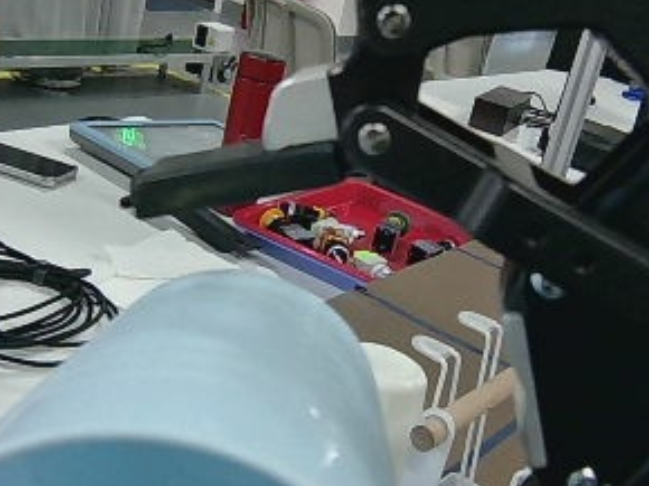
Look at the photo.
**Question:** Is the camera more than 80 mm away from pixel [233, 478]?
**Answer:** yes

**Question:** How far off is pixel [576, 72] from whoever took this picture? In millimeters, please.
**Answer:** Close to 1314 mm.

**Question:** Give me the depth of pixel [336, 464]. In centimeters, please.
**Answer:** About 13.0 cm from the camera.

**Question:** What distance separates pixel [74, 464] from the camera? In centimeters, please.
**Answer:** Approximately 17.0 cm.

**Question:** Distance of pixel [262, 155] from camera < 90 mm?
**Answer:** no

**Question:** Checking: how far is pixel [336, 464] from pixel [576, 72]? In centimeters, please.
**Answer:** ~125.1 cm

